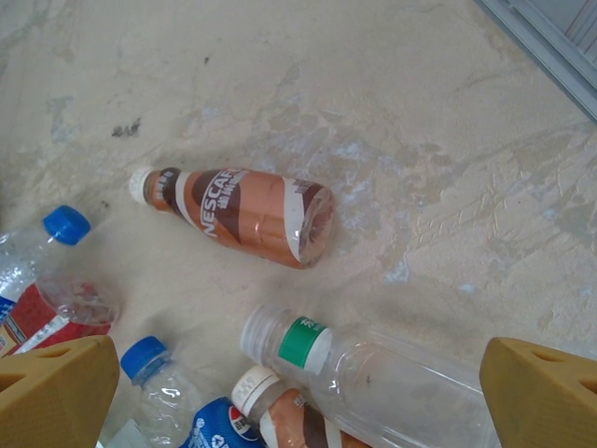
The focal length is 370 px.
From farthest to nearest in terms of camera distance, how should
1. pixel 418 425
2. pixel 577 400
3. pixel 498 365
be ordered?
pixel 418 425 > pixel 498 365 > pixel 577 400

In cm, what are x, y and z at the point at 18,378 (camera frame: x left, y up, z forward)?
(5.4, -3.0, 7.1)

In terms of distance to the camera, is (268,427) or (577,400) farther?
(268,427)

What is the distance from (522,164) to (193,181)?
235mm

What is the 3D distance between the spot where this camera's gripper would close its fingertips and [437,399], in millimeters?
125

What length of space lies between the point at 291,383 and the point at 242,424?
39 millimetres

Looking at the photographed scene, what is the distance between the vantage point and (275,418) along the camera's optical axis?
0.220m

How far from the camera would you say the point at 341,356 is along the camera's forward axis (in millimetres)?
205

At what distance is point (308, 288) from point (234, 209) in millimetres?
84

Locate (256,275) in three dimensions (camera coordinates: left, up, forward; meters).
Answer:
(0.030, -0.042, 0.284)

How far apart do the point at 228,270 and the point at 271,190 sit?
3.58 inches

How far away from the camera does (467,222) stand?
0.259 m

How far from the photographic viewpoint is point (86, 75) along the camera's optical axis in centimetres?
37.6

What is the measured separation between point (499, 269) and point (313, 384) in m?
0.146

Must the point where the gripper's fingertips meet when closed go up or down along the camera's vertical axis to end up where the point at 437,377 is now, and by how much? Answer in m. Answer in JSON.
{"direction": "down", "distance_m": 0.045}

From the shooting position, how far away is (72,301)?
0.843ft

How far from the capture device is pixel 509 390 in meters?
0.081

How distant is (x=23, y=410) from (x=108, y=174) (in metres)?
0.311

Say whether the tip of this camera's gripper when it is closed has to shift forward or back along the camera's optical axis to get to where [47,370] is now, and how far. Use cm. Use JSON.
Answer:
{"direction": "back", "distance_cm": 2.1}

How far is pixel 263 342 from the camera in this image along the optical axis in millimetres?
230

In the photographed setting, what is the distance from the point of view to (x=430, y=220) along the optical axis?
26.5 cm

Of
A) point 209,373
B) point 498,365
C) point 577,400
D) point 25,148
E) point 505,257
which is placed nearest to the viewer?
point 577,400

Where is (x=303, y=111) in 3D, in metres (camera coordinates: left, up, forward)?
(-0.006, 0.093, 0.310)

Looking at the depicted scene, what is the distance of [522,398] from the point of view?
77 millimetres

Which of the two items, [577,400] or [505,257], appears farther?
[505,257]

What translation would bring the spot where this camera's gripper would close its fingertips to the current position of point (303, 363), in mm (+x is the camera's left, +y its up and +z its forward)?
(-4, -50, 123)

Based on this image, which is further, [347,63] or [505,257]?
[347,63]
